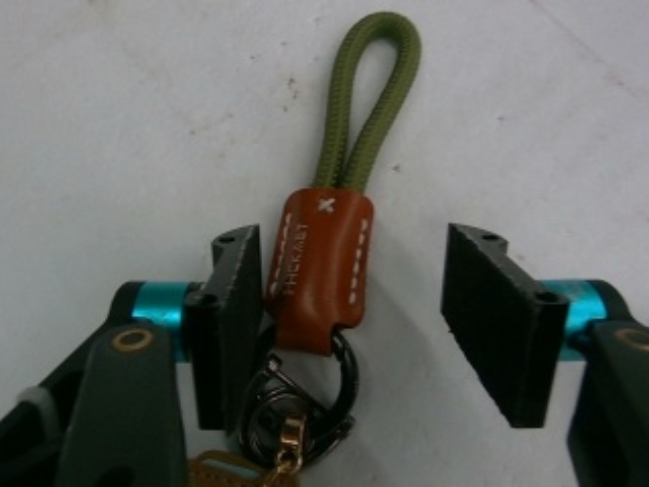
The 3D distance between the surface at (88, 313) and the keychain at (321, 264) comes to six centimetres.
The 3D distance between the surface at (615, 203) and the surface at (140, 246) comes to thirteen centimetres.
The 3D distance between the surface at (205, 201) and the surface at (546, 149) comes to ten centimetres.
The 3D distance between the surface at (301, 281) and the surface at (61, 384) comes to five centimetres.
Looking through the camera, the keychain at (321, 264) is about ten centimetres away.
